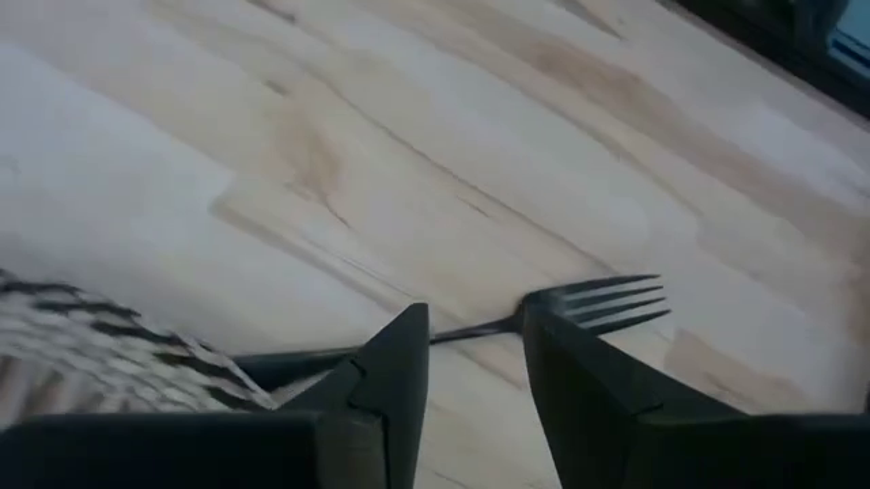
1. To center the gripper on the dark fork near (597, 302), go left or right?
right
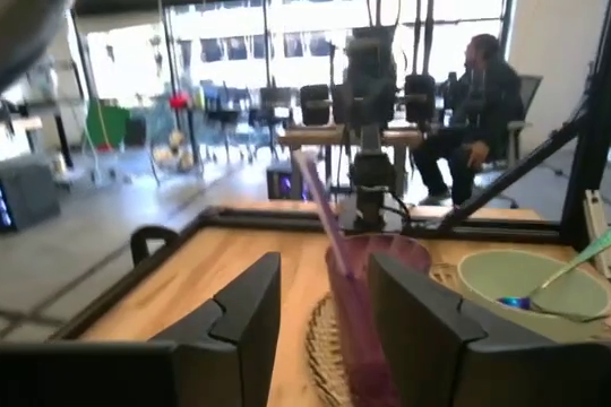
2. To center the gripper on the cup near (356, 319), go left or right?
right
